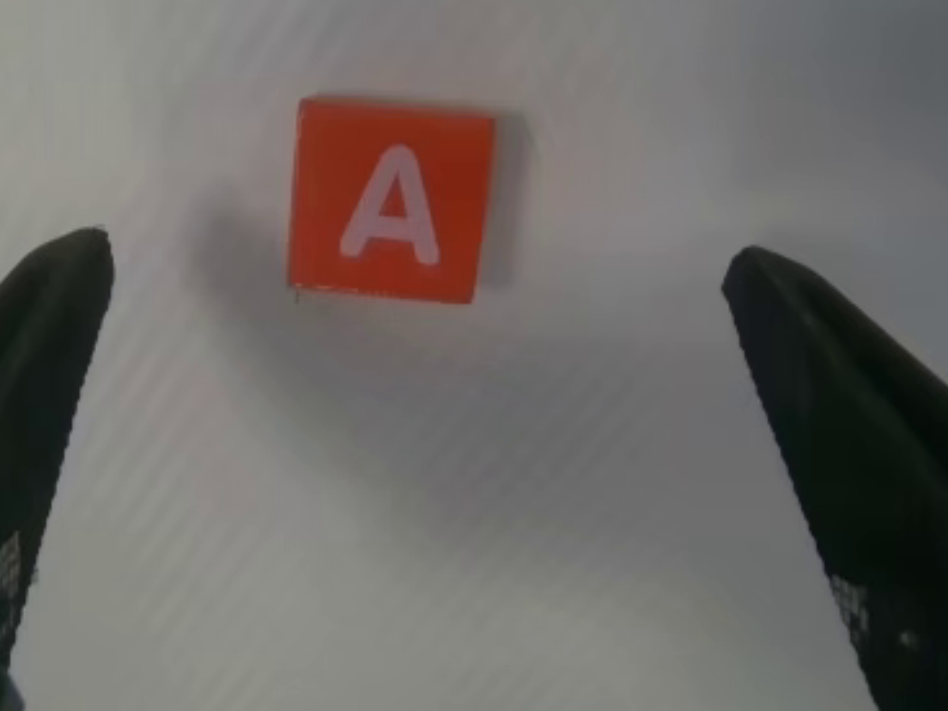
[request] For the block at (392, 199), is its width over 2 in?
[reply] Nope.
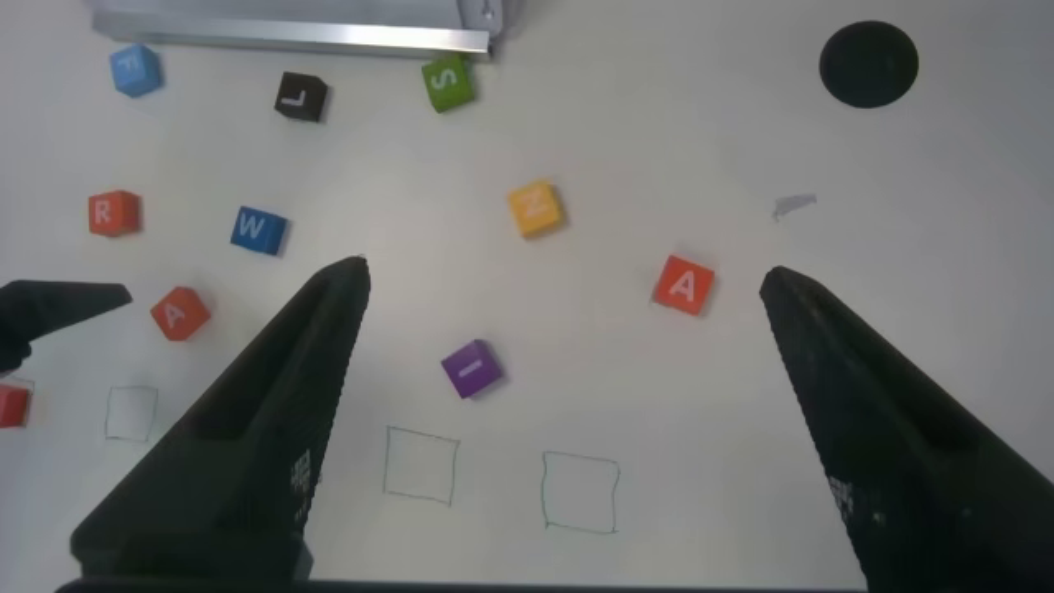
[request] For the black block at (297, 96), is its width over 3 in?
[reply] Nope.
